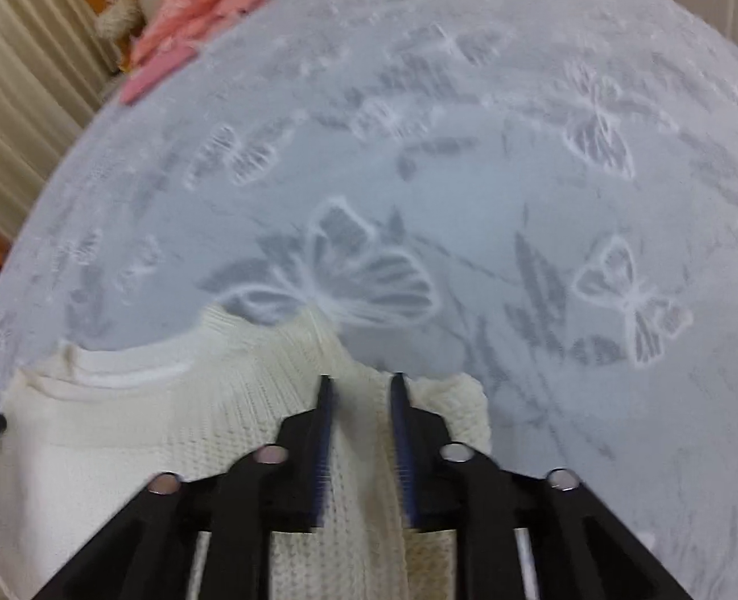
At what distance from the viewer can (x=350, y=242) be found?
0.680ft

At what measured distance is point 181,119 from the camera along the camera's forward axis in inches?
16.51

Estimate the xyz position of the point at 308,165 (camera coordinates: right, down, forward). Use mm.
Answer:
(-47, -104, 256)

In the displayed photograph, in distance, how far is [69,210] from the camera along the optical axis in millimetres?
438

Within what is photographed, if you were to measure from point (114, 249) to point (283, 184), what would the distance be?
213 mm

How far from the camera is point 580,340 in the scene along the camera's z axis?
14.4 centimetres

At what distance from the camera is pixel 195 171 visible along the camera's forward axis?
1.029 ft

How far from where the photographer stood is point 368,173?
233 mm

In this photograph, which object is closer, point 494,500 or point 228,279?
point 494,500

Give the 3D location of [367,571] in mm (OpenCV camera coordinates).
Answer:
(0, 98, 100)

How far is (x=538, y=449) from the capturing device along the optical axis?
12.8cm

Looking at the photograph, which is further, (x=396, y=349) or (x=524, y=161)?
(x=524, y=161)

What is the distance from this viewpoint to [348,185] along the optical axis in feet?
0.762

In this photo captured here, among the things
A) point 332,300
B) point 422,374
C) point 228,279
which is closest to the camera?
point 422,374

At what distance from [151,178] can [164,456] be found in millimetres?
337

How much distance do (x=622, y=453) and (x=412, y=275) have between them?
13.9 cm

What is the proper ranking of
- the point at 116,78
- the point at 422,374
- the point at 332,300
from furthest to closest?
the point at 116,78, the point at 332,300, the point at 422,374

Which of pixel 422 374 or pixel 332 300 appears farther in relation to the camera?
pixel 332 300

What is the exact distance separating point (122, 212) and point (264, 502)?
1.355 ft

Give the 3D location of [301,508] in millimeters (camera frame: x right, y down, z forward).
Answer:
(-14, 44, 65)

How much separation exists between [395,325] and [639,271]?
137 mm

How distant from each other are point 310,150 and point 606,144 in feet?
0.753

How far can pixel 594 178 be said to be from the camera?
181 mm
